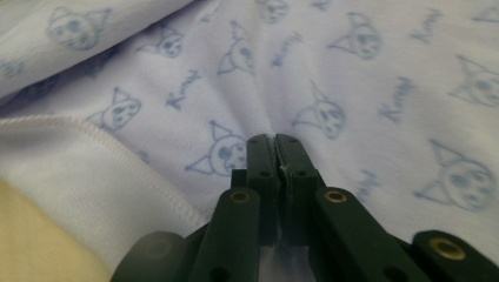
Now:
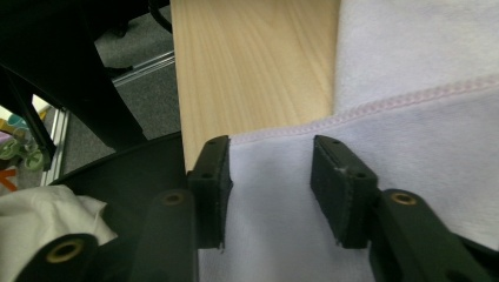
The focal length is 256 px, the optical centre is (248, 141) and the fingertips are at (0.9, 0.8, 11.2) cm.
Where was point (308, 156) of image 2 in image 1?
[45, 65]
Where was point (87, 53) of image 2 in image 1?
out of view
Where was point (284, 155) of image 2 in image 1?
[25, 66]
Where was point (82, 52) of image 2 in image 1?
out of view
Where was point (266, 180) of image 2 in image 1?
[7, 84]
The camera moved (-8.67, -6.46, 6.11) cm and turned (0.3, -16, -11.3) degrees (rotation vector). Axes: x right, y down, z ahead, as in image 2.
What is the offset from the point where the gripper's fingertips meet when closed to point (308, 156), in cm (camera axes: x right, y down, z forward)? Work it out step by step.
Match in image 1: (45, 65)
Lens distortion: small
With the camera's turn undone = (45, 65) rotated by (-0.3, 16, 11.3) degrees = (157, 51)
Parallax in x = 157 − 308 = -151 px
Pixels from centre = 157 − 248 = -91 px
Depth = (focal length × move right − pixels from centre × move ahead) ÷ parallax = (256 × (-8.67) − (-91) × 6.11) ÷ (-151) = (-2219.52 − (-556.01)) ÷ (-151) = -1663.51 ÷ (-151) = 11.0 cm
Right of the camera = (x − centre x) × depth ÷ focal length = (308 − 248) × 11.0 ÷ 256 = 2.6 cm
Down from the camera = (y − centre y) × depth ÷ focal length = (156 − 141) × 11.0 ÷ 256 = 0.6 cm
From the fingertips = (right, down, depth) − fingertips = (2.6, 0.6, 11.0) − (0.9, 0.8, 11.2) = (1.7, -0.2, -0.2) cm
Would closing now pinch that exact spot? yes
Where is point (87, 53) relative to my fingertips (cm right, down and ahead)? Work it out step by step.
Match in image 1: out of view, so can't triangulate
Depth ≈ 26.5 cm
Right of the camera ≈ -16.8 cm
Down from the camera ≈ -9.2 cm
From the fingertips = (right, down, depth) − fingertips = (-16.8, -9.2, 26.5) − (0.9, 0.8, 11.2) = (-17.7, -10.0, 15.3) cm
Would closing now pinch that exact spot? no
